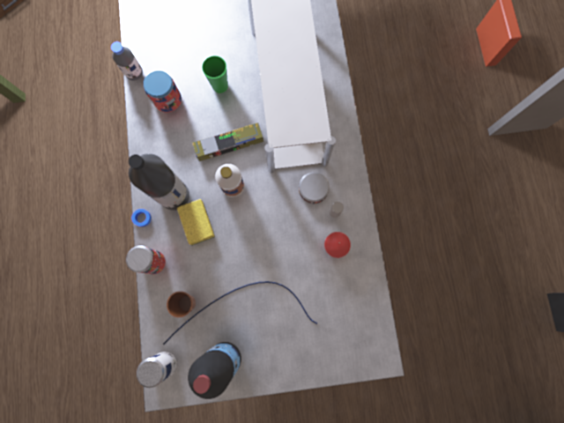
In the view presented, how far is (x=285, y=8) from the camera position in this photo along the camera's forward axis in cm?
108.1

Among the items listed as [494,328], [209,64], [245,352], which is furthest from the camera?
[494,328]

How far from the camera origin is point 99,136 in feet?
7.079

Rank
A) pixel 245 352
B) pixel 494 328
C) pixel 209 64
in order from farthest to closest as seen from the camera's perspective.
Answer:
pixel 494 328 > pixel 209 64 > pixel 245 352

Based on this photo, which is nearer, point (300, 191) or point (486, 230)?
point (300, 191)

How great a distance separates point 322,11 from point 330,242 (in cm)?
73.6

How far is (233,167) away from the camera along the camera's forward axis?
1.068 m

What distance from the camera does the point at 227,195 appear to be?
1.150 m

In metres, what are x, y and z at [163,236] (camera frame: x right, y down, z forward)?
(-0.332, 0.070, 1.148)

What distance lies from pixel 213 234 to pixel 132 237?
1084mm

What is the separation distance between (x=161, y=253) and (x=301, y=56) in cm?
64.5

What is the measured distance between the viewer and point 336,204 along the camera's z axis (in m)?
1.091

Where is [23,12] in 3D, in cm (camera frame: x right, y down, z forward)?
(-145.7, -111.9, 230.5)

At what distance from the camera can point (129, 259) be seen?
1014 mm

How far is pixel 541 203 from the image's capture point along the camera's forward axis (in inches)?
81.40

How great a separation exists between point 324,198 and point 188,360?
0.570m

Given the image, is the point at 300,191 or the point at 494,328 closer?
the point at 300,191

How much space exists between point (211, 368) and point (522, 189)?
6.243 feet

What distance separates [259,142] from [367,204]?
0.361 m

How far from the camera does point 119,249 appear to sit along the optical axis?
6.691ft

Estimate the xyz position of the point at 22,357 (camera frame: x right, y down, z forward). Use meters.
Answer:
(-1.233, 0.693, 1.944)

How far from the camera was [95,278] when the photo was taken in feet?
6.605
